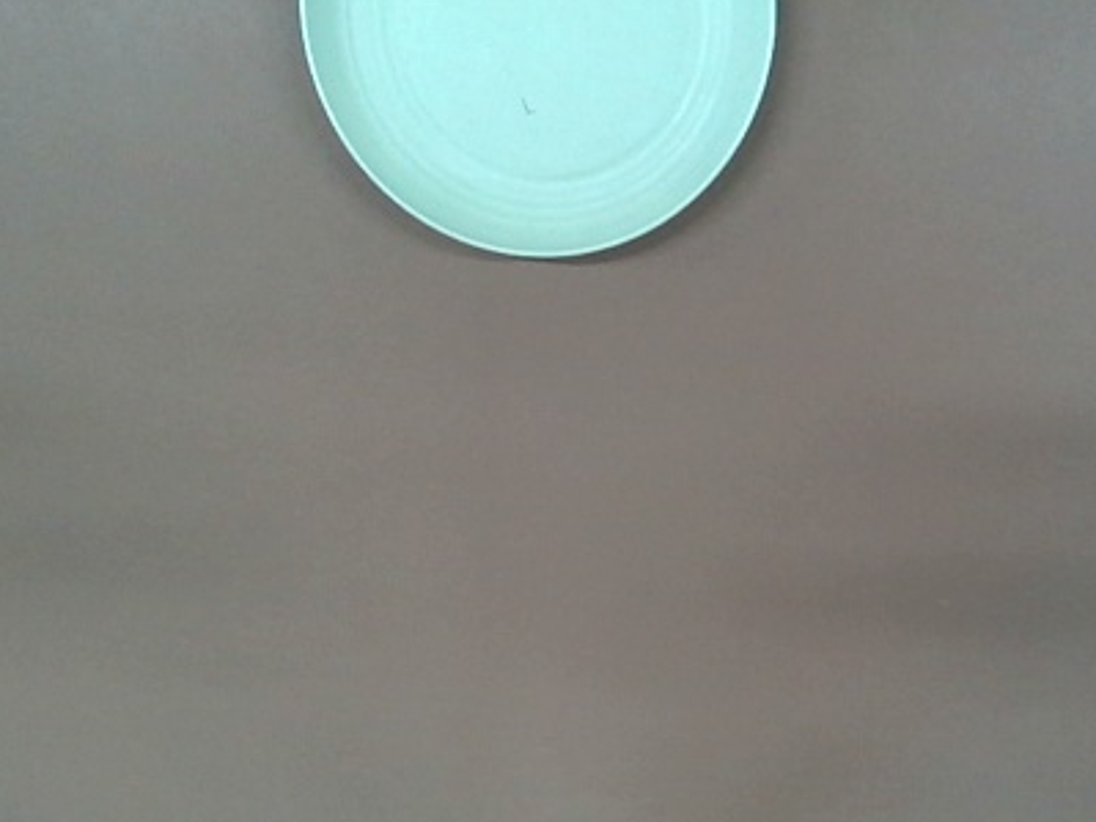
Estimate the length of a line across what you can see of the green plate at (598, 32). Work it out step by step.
Physical size: about 22.7 cm
Edge pixels: (303, 32), (773, 32)
Apparent size = 773 - 303 = 470 px
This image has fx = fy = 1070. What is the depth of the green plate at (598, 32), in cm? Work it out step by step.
Depth = focal length * physical size / apparent size = 1070 * 22.7 / 470 = 51.7 cm
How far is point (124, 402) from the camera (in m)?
0.586
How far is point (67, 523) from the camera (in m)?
0.606
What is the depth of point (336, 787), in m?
0.657
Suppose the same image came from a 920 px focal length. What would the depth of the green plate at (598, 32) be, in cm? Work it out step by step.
Depth = focal length * physical size / apparent size = 920 * 22.7 / 470 = 44.4 cm
